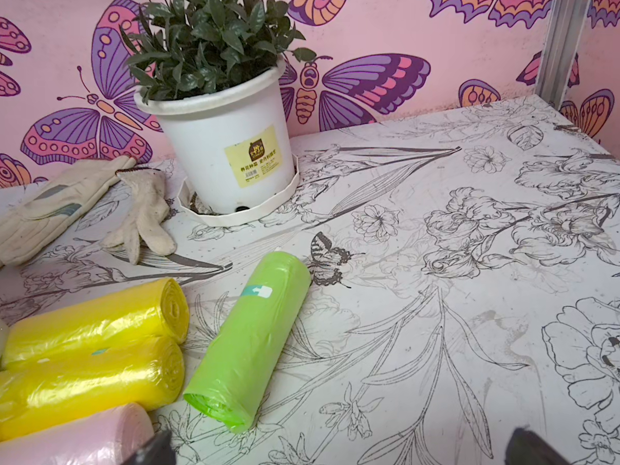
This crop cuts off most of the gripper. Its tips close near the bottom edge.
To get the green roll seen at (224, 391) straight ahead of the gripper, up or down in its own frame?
Down.

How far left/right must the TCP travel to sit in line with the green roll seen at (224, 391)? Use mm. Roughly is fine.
Left by 77 millimetres.

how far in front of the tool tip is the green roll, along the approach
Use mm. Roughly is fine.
102 millimetres.

